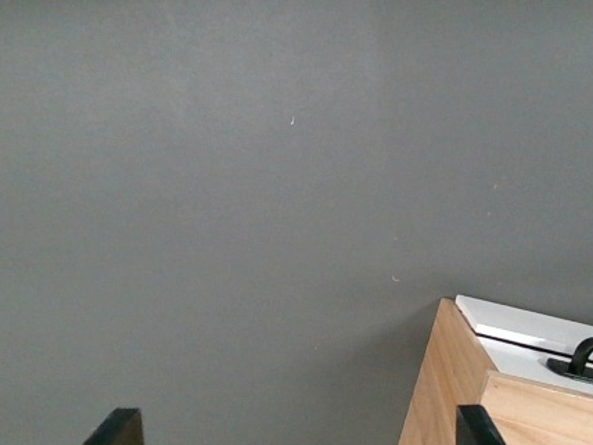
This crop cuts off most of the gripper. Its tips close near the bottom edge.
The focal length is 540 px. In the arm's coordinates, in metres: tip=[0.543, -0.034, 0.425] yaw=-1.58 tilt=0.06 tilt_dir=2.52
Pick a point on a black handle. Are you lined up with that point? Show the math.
Black handle: pixel (585, 354)
Where the gripper would land: (340, 241)
Offset right in the image ≈ 0.208 m
Offset up in the image ≈ -0.075 m
Image right, in the arm's axes = (cos(yaw), sin(yaw)) = (cos(-1.58), sin(-1.58)) = (-0.009, -1.000)
Image up, in the arm's axes = (-sin(yaw), cos(yaw)) = (1.000, -0.009)
Move = offset right × image right + offset up × image up = 0.208 × (-0.009, -1.000) + (-0.075) × (1.000, -0.009) = (-0.077, -0.207) m
Goal = tip + move = (0.543, -0.034) + (-0.077, -0.207) = (0.466, -0.241) m
Length of the move = √((-0.077)² + (-0.207)²) = 0.221 m
Lined up (within 0.02 m)? 0.221 ≥ 0.02, so no
